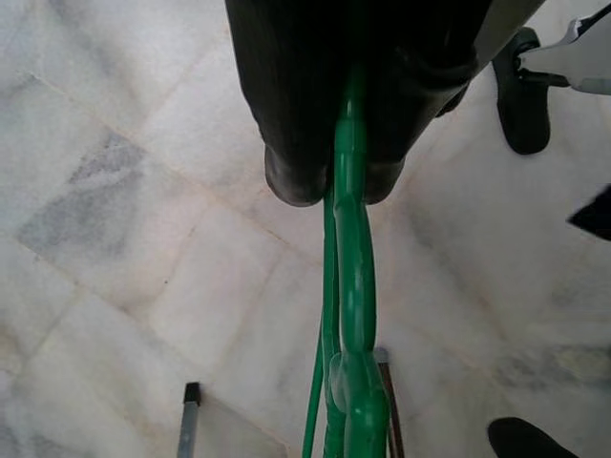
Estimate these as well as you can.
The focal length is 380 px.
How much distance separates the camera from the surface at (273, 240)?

approximately 0.616 meters

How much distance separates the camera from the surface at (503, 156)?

approximately 0.591 meters

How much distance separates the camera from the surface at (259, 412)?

approximately 0.630 meters

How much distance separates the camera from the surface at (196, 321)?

approximately 0.628 meters

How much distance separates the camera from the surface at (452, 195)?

approximately 0.599 meters

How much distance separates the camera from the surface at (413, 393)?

approximately 0.619 meters

